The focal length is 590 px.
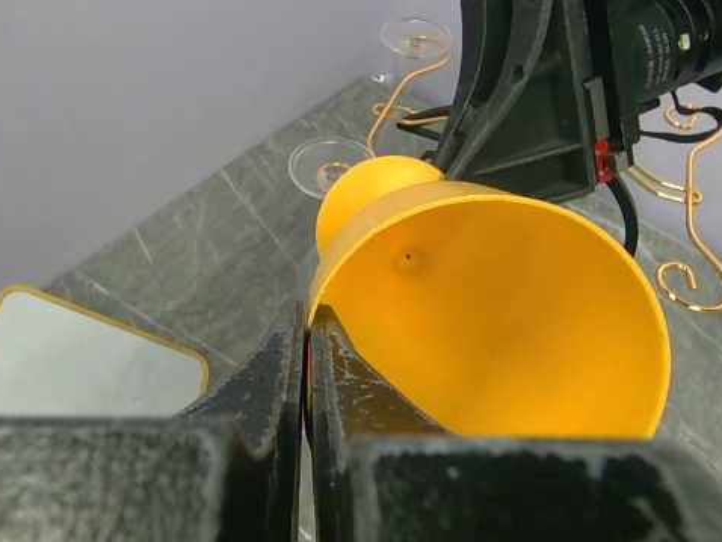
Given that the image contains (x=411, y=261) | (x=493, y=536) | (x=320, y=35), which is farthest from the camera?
(x=320, y=35)

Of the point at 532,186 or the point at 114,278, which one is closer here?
the point at 532,186

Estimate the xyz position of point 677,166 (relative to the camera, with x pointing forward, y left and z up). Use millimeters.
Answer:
(801, -415, 138)

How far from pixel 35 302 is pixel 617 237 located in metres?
0.704

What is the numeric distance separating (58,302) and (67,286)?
156 millimetres

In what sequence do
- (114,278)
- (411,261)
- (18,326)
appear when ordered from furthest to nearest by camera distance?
1. (114,278)
2. (18,326)
3. (411,261)

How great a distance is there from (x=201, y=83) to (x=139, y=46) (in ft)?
0.359

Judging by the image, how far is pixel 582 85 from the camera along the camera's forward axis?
262 millimetres

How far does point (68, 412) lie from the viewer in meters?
0.492

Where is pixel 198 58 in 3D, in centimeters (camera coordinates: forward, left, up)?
(66.5, 18.9, 24.8)

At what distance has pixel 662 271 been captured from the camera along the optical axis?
76.9 centimetres

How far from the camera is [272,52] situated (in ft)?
2.502

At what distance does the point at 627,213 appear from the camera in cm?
50.6

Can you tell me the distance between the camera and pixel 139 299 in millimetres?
673

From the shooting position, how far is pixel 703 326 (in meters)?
0.732

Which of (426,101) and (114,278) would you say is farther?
(426,101)

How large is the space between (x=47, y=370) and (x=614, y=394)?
484mm

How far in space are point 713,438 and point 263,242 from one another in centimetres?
53.9

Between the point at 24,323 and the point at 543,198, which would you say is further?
the point at 24,323

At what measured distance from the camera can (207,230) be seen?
2.446 ft

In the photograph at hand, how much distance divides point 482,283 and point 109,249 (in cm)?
62.5

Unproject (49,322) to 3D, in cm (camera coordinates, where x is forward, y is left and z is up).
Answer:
(51.7, 28.3, -4.7)

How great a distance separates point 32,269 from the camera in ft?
2.108
